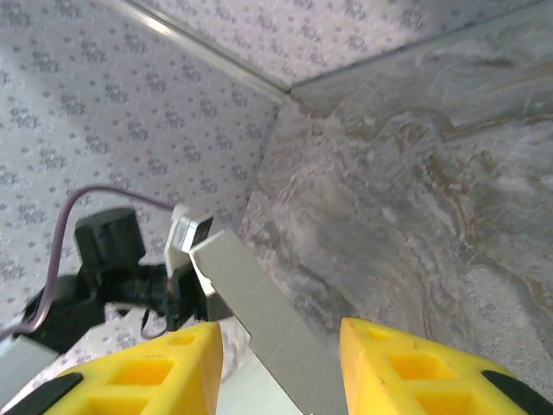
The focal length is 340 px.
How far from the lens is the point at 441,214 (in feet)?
1.324

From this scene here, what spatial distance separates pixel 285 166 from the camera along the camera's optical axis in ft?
2.449

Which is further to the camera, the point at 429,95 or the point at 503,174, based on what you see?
the point at 429,95

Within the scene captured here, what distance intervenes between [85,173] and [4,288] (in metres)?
0.266

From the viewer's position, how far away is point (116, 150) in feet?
2.366

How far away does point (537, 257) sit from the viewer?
311mm

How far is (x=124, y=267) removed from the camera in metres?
0.397

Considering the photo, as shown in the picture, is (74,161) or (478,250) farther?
(74,161)

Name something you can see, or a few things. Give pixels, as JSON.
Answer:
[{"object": "paper box", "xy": [259, 311]}]

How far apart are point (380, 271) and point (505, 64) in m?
0.292

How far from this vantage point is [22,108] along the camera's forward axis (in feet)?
2.076

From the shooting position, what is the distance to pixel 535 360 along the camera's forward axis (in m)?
0.290

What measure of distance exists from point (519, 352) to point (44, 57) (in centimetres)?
85.8

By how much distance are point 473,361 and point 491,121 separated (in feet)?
1.326

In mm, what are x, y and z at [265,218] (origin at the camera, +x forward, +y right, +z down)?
(745, -26, 23)

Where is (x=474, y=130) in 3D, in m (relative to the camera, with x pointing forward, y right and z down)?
(0.400, 0.236, -0.092)

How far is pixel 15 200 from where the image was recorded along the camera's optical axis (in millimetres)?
642

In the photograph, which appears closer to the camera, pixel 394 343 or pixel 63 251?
pixel 394 343
